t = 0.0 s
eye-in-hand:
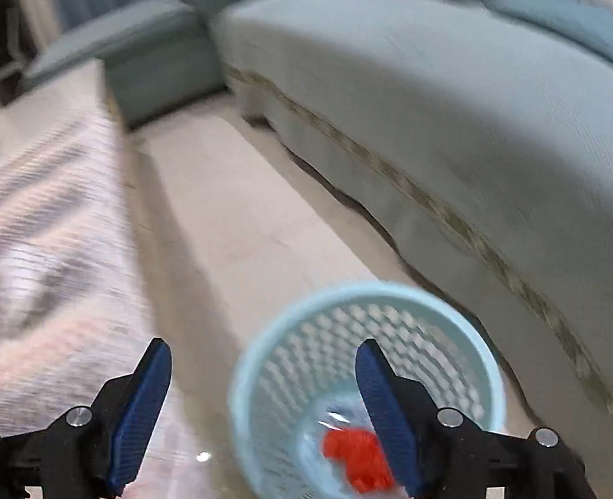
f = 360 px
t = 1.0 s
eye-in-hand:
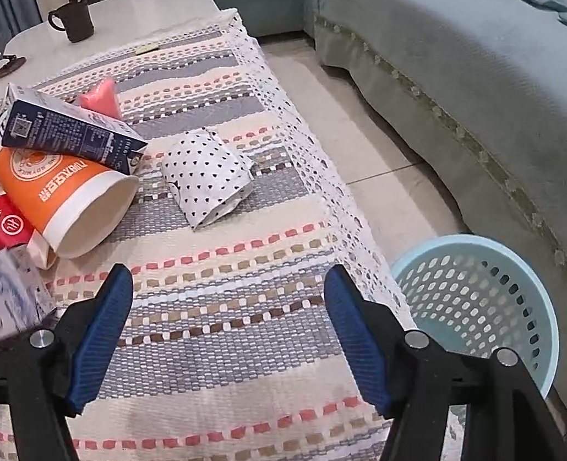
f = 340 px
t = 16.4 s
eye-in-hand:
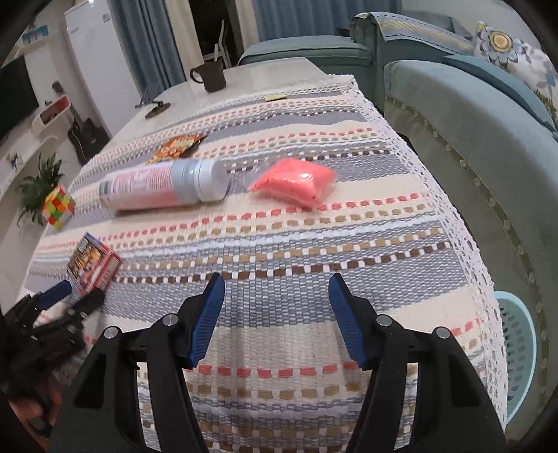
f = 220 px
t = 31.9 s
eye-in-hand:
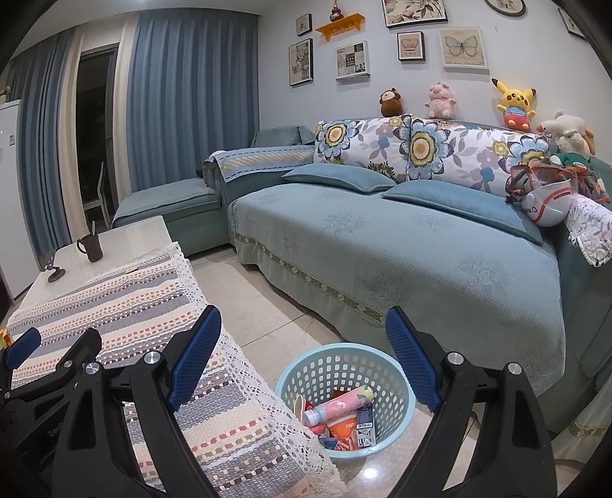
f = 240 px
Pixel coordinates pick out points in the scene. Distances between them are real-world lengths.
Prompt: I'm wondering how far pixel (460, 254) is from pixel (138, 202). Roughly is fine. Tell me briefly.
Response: Best guess: 177 centimeters.

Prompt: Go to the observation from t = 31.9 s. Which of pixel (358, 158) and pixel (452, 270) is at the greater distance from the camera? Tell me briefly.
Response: Pixel (358, 158) is further.

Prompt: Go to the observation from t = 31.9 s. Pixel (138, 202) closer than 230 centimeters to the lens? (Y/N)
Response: Y

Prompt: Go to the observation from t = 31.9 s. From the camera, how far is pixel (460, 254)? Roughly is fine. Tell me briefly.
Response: Close to 51 centimeters.

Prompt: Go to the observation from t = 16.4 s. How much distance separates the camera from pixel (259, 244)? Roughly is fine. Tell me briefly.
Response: Close to 16 centimeters.

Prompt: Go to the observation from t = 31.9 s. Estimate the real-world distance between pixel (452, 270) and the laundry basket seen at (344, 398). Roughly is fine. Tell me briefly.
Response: It's about 38 centimeters.

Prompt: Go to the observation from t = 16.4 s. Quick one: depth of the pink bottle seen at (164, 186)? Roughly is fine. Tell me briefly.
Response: It's about 18 centimeters away.

